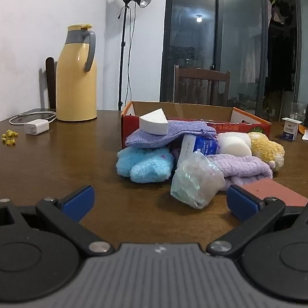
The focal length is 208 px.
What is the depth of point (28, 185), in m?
0.25
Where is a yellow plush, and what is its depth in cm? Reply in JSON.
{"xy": [266, 149], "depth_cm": 33.3}
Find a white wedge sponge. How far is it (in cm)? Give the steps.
Position in the image: (154, 122)
Edges: (141, 130), (166, 120)
Span in pixels = sqrt((166 - 141)**2 + (130 - 120)**2) = 27 px
Real span ~ 4.0 cm
Distance from the camera = focal length * real span / span in pixels = 208 * 4.0 / 27 = 30.8 cm
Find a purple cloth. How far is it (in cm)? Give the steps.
Position in the image: (162, 135)
Edges: (126, 140), (210, 126)
Span in pixels = sqrt((210 - 126)**2 + (140 - 126)**2) = 85 px
Real span ~ 13.2 cm
Distance from the camera = focal length * real span / span in pixels = 208 * 13.2 / 85 = 32.3 cm
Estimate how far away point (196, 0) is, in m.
1.93
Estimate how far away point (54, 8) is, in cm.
81.9
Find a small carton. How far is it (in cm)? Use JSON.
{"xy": [291, 129], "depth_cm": 56.3}
